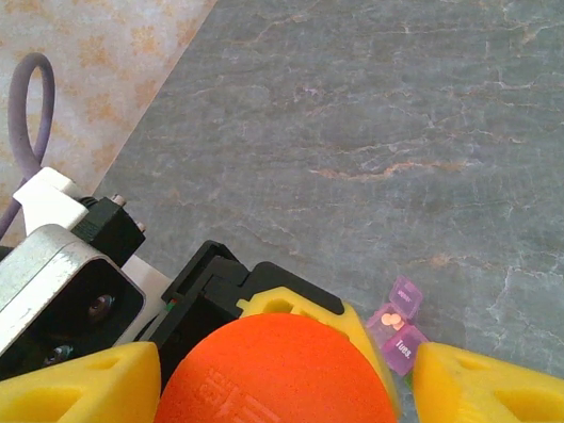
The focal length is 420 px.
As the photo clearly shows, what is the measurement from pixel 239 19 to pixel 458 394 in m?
0.70

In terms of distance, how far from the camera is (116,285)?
12.8 centimetres

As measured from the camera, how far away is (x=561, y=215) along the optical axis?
36.6 cm

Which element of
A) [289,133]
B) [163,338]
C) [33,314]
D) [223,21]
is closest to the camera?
[33,314]

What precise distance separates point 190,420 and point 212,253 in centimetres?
11.0

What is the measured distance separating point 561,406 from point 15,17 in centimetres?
74.1

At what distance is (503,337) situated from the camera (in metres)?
0.36

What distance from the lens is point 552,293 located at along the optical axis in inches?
13.76

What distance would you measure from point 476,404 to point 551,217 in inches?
14.57

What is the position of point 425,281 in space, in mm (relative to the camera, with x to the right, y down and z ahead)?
(139, 68, 402)

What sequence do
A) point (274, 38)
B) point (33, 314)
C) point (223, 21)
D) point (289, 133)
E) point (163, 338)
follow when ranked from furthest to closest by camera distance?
point (223, 21) > point (274, 38) > point (289, 133) > point (163, 338) > point (33, 314)

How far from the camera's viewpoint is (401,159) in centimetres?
45.8

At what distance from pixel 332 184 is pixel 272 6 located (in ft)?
1.12

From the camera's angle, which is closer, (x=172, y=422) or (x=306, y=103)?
(x=172, y=422)

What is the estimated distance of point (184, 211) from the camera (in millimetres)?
587

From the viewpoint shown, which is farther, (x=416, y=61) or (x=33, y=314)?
(x=416, y=61)

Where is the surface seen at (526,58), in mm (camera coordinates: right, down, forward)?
(256, -161, 429)

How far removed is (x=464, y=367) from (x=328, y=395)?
0.03 metres

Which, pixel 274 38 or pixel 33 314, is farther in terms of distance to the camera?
pixel 274 38

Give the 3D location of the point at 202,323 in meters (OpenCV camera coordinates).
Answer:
(-0.032, 0.045, 0.170)

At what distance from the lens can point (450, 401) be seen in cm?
7.5

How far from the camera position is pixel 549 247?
14.25 inches

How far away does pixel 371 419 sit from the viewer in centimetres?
7.9
